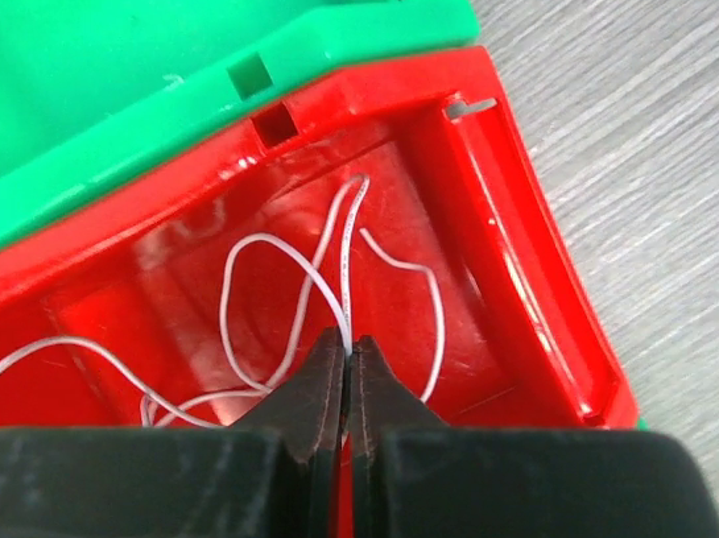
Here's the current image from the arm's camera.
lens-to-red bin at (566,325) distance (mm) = 145
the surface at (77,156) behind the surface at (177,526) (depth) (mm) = 65
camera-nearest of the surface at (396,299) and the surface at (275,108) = surface at (275,108)
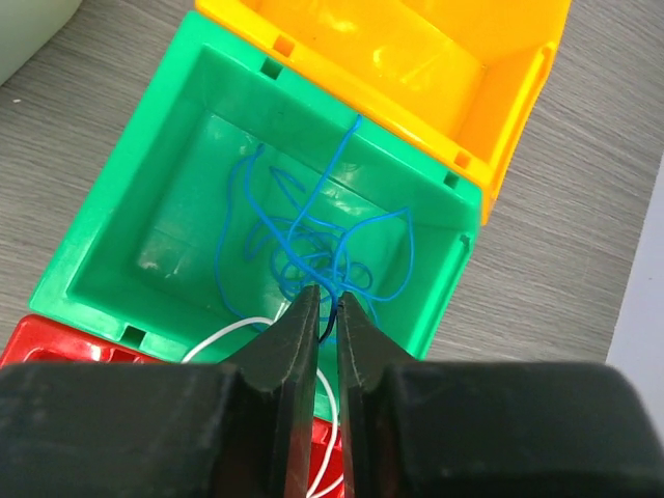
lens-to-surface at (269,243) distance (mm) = 232
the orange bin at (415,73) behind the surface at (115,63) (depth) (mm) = 49
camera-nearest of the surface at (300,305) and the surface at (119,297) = surface at (300,305)
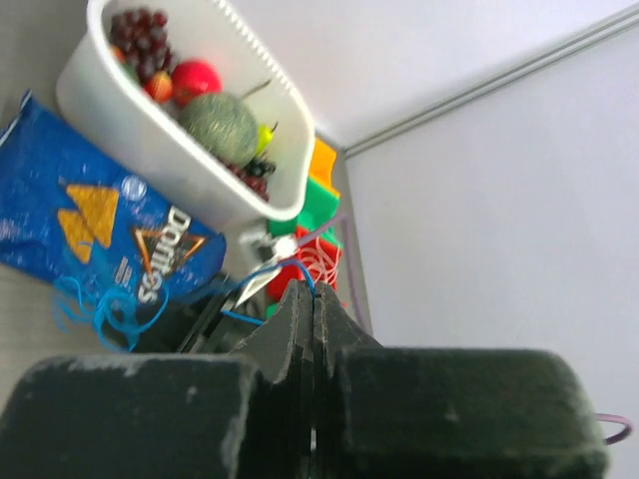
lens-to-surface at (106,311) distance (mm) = 435
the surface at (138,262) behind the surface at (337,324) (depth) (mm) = 376
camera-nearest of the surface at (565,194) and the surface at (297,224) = surface at (297,224)
